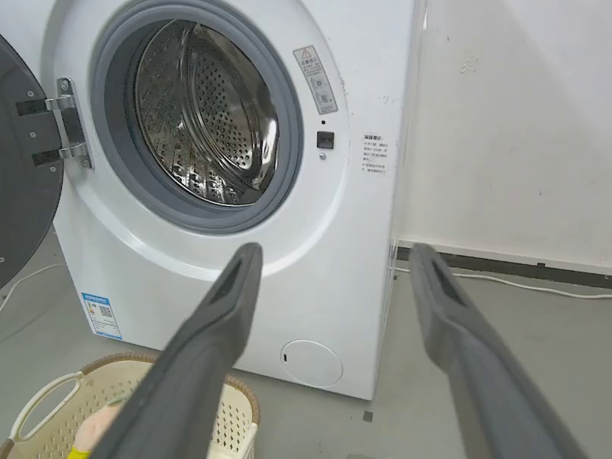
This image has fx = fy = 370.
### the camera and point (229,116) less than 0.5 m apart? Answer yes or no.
no

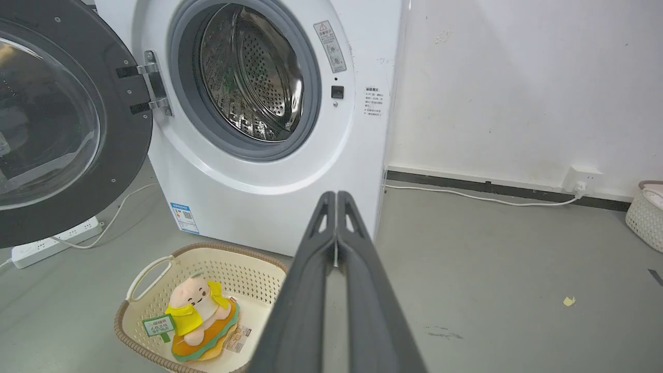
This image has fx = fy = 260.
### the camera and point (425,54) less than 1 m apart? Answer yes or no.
yes

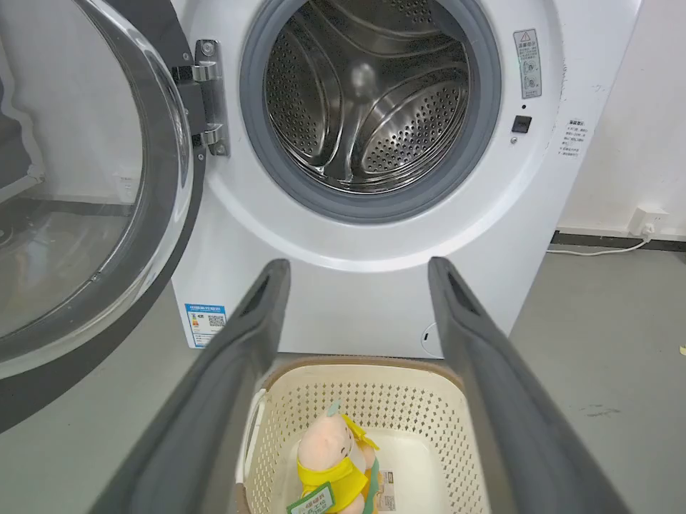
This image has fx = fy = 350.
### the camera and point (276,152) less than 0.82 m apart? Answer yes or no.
yes

